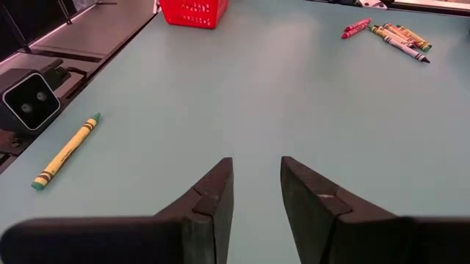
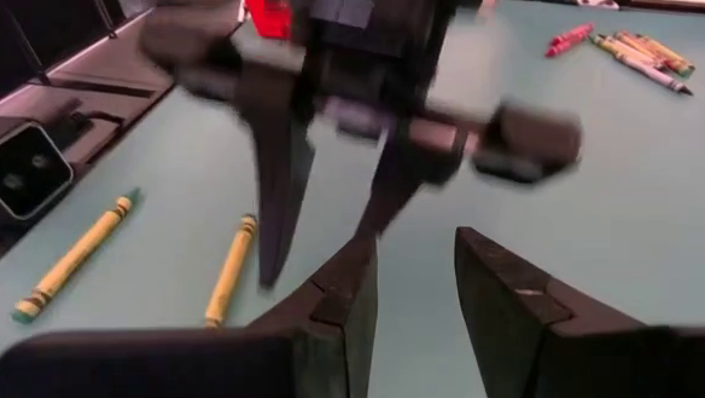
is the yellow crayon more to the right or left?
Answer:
left
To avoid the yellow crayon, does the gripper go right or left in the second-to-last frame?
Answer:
right
